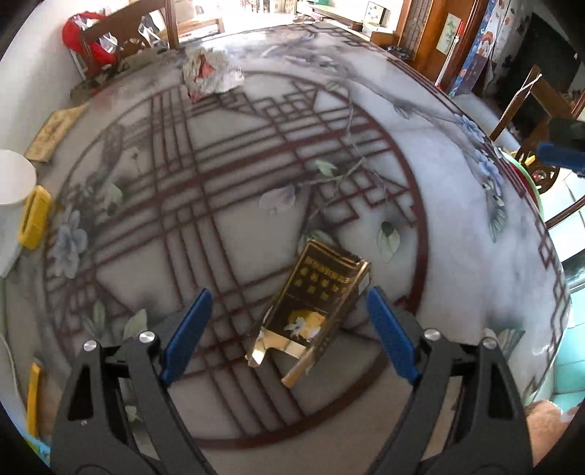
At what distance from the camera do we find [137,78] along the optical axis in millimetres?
293

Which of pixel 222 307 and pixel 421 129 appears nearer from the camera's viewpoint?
pixel 222 307

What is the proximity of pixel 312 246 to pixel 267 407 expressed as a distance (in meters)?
0.114

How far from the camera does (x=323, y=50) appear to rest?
1.037 ft

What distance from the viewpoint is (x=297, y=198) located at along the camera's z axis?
0.177 m

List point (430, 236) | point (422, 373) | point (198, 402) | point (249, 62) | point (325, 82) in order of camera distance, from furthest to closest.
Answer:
point (249, 62)
point (325, 82)
point (430, 236)
point (198, 402)
point (422, 373)

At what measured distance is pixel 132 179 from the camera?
183mm

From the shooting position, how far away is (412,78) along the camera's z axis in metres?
0.295

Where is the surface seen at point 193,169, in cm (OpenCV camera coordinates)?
(-8.9, -5.5, 18.7)

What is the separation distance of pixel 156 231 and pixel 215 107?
0.161 meters

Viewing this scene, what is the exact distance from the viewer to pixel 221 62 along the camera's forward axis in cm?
20.0

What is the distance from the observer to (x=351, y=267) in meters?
0.131

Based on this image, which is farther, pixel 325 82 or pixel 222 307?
pixel 325 82

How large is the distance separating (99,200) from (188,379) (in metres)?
0.196

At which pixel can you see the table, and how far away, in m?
[475,226], 0.172 m

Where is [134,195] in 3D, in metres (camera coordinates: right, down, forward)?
(-0.150, -0.032, 0.176)

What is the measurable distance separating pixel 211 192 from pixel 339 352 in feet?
0.513

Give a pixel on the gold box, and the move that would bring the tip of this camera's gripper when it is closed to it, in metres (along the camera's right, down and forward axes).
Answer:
(317, 303), offset (0.016, 0.009, -0.005)

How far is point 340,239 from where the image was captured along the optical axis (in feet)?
0.536
